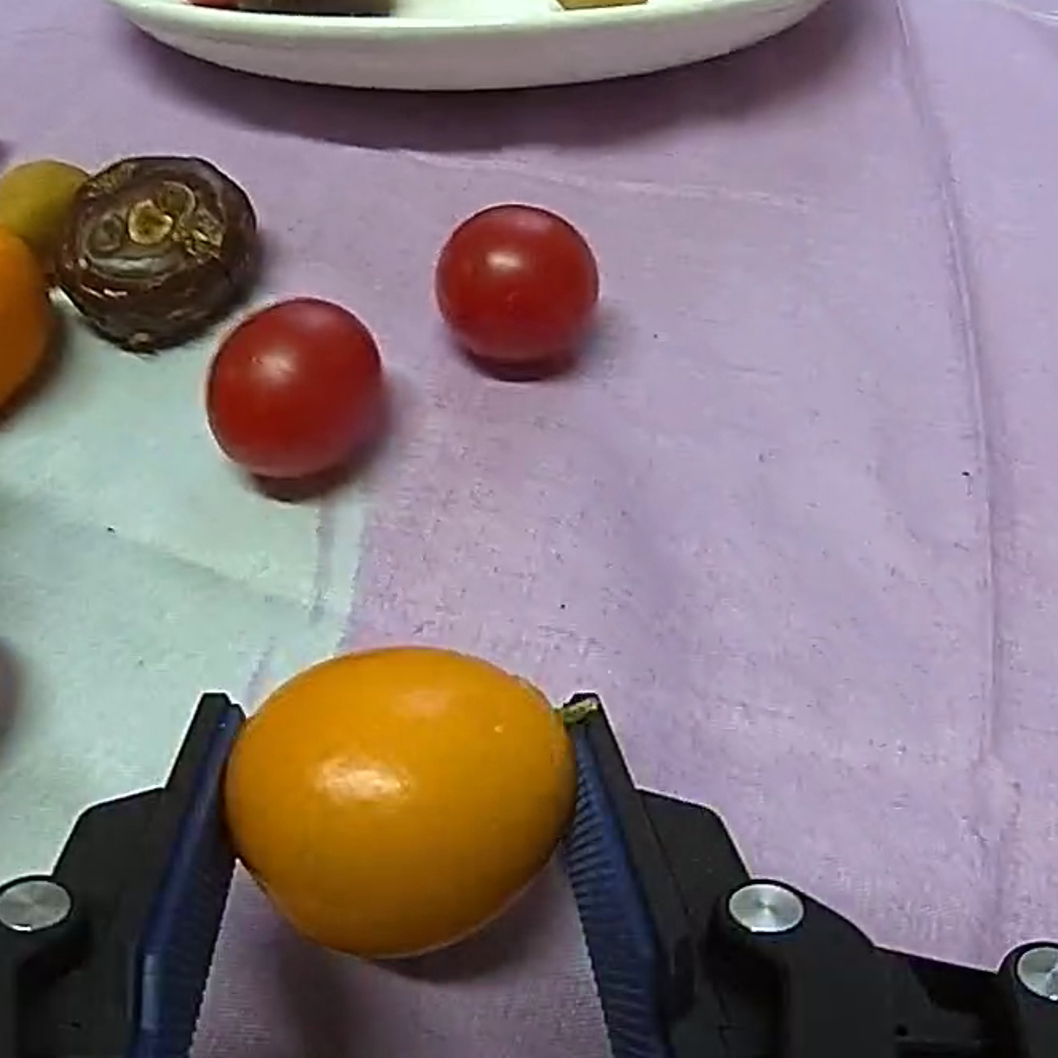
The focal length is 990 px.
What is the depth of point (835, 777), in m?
0.126
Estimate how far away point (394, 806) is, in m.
0.092
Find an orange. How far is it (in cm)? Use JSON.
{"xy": [401, 785], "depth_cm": 9.3}
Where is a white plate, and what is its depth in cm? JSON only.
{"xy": [473, 51], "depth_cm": 20.5}
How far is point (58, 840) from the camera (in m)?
0.132
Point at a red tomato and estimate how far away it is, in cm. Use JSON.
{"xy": [296, 398], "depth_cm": 15.4}
